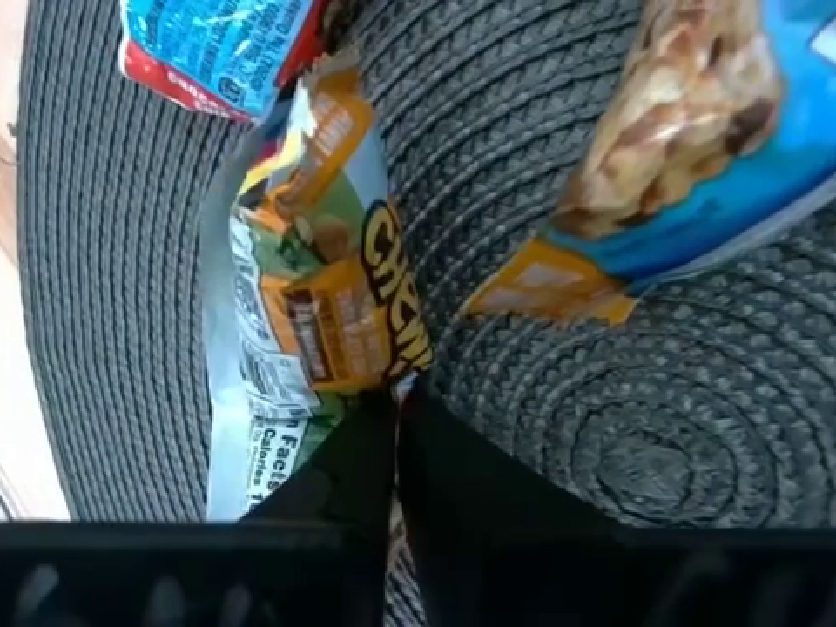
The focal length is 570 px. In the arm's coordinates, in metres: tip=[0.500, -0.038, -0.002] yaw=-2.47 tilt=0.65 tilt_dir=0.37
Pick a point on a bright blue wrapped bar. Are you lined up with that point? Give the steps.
Bright blue wrapped bar: pixel (707, 121)
Spot straight below the gripper: (400, 418)
Offset right in the picture ≈ 0.049 m
Offset up in the picture ≈ 0.045 m
Picture right, in the arm's axes = (cos(yaw), sin(yaw)) = (cos(-2.47), sin(-2.47)) = (-0.783, -0.622)
Picture up, in the arm's axes = (-sin(yaw), cos(yaw)) = (0.622, -0.783)
Move = offset right × picture right + offset up × picture up = 0.049 × (-0.783, -0.622) + 0.045 × (0.622, -0.783) = (-0.010, -0.066) m
Goal = tip + move = (0.500, -0.038) + (-0.010, -0.066) = (0.490, -0.104) m
Distance to move = √((-0.010)² + (-0.066)²) = 0.067 m
Lined up (within 0.02 m)? 0.067 ≥ 0.02, so no
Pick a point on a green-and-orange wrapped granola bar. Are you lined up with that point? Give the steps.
Green-and-orange wrapped granola bar: pixel (307, 323)
Spot straight below the gripper: (400, 418)
Offset right in the picture ≈ -0.002 m
Offset up in the picture ≈ 0.022 m
Picture right, in the arm's axes = (cos(yaw), sin(yaw)) = (cos(-2.47), sin(-2.47)) = (-0.783, -0.622)
Picture up, in the arm's axes = (-sin(yaw), cos(yaw)) = (0.622, -0.783)
Move = offset right × picture right + offset up × picture up = -0.002 × (-0.783, -0.622) + 0.022 × (0.622, -0.783) = (0.015, -0.016) m
Goal = tip + move = (0.500, -0.038) + (0.015, -0.016) = (0.515, -0.054) m
Distance to move = √(0.015² + (-0.016)²) = 0.022 m
Lined up (within 0.02 m)? 0.022 ≥ 0.02, so no
